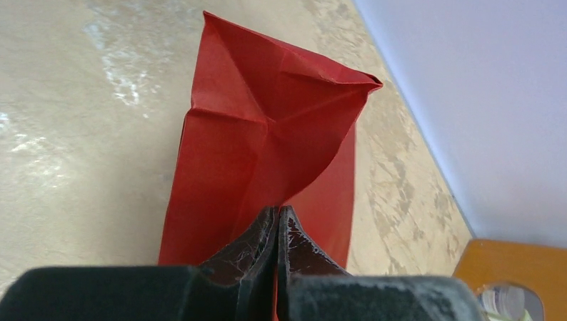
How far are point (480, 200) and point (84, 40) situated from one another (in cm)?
59.7

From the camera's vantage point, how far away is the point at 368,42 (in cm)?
44.5

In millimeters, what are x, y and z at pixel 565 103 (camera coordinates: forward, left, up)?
(351, -337, 68)

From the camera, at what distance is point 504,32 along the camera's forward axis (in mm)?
352

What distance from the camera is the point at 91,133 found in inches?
10.02

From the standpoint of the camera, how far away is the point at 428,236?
0.480 meters

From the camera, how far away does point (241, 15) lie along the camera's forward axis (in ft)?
1.105

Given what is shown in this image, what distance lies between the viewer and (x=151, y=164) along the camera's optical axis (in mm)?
276

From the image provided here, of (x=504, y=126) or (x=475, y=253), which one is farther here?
(x=475, y=253)

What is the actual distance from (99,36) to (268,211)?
0.236 metres

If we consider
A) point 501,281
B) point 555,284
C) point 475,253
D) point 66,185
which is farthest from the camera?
point 475,253

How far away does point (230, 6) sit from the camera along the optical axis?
33.2 centimetres

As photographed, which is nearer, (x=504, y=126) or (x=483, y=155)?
(x=504, y=126)

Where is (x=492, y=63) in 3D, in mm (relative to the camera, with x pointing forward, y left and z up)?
(381, -268, 124)

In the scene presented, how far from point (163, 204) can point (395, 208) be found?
0.320 metres

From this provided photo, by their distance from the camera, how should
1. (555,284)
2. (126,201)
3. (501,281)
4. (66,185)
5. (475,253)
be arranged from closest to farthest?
(66,185), (126,201), (555,284), (501,281), (475,253)

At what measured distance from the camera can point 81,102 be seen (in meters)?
0.253

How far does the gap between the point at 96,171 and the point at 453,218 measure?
53.0 cm

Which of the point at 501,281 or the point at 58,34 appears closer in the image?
the point at 58,34

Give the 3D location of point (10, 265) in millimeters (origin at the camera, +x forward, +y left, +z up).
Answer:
(222, 193, -74)

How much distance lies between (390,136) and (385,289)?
1.474ft

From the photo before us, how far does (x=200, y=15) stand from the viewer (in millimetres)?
312

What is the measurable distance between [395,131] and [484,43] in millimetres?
157
